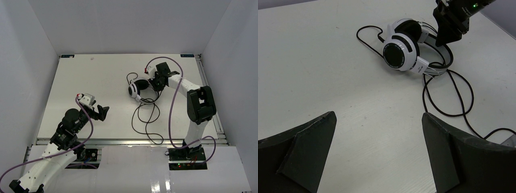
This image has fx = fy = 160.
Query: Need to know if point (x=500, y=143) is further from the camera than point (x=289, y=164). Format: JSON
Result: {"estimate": true}
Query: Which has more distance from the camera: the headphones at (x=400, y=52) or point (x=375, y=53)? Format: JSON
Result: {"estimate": "point (x=375, y=53)"}
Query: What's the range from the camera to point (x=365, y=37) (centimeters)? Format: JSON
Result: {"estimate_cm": 50.2}
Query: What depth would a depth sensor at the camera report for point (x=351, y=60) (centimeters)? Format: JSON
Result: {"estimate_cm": 45.0}
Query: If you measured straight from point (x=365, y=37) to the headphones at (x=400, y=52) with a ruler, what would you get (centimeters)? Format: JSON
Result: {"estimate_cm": 18.1}
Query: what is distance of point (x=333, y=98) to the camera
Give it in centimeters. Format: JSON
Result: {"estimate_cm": 38.4}
